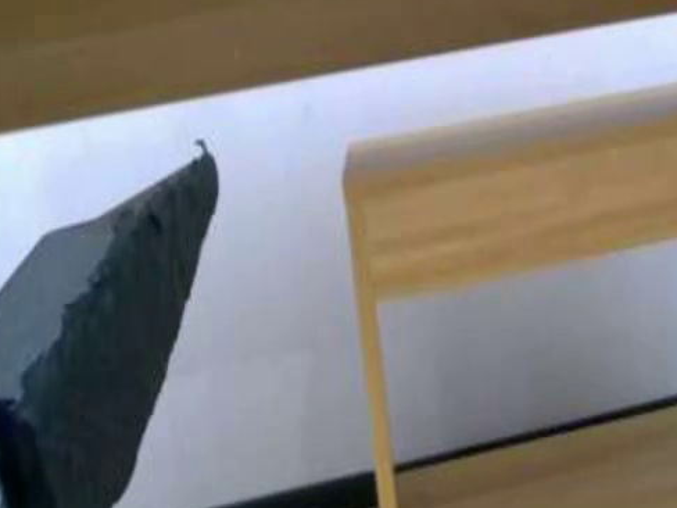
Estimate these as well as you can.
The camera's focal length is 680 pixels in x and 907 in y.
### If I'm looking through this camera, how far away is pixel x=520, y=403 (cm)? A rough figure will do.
Its depth is about 114 centimetres.

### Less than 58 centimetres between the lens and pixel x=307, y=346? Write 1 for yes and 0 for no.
0

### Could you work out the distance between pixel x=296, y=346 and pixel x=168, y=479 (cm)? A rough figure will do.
About 27 centimetres, straight-line.

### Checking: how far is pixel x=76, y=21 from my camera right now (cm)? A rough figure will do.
80 centimetres.

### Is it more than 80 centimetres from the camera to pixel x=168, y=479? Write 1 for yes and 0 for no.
1

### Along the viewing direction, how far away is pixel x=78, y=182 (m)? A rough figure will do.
The depth is 1.11 metres.

